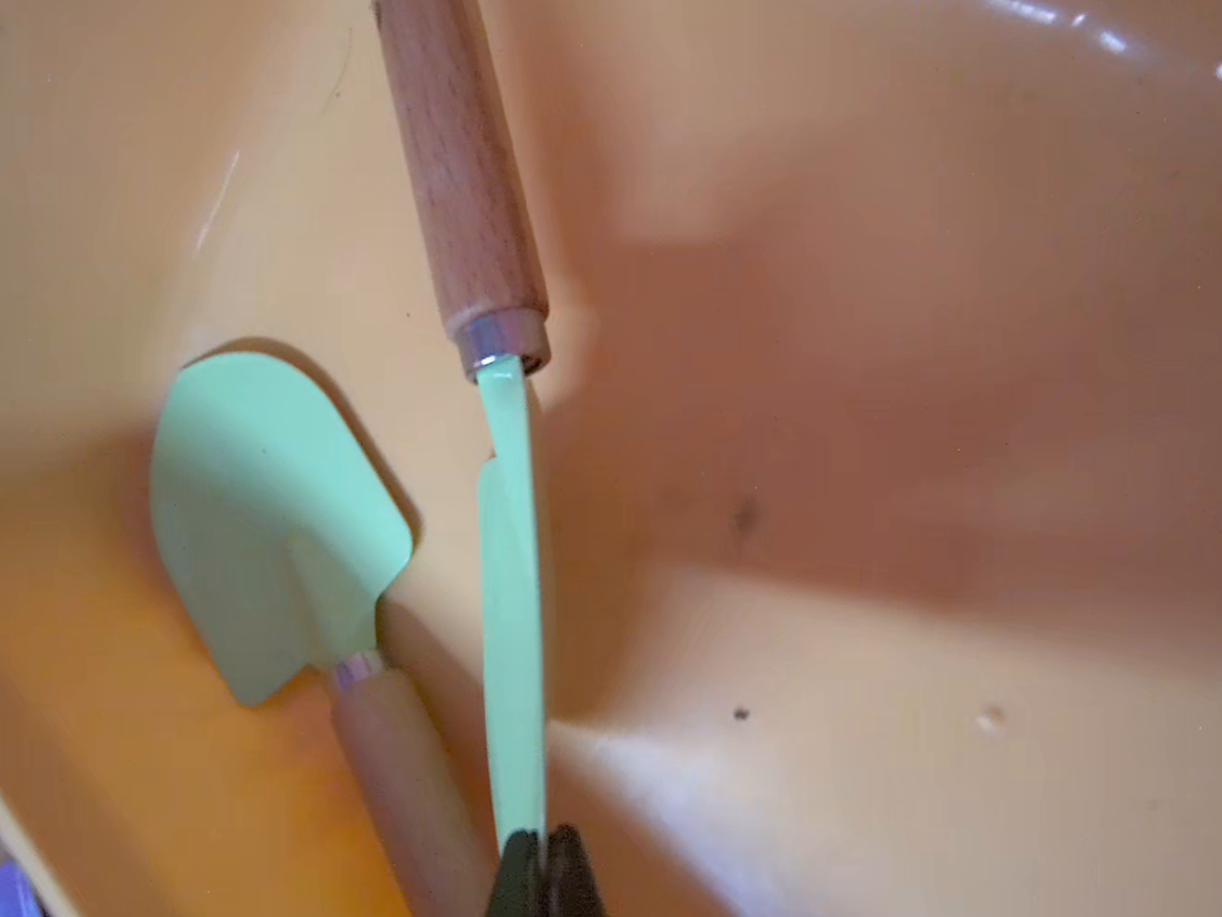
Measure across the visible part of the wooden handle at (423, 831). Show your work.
Physical size ≈ 2.2 cm
Endpoints: (384, 848), (468, 813)
Size in the image = √((468 - 384)² + (848 - 813)²) = 91 px
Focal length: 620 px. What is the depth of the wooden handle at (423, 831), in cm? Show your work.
Distance from the camera = focal length · physical size / size in the image = 620 · 2.2 / 91 = 15.0 cm
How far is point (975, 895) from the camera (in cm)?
12.1
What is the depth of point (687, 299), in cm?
13.8
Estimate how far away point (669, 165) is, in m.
0.14
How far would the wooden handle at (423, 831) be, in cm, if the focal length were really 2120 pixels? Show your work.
Distance from the camera = focal length · physical size / size in the image = 2120 · 2.2 / 91 = 51.3 cm
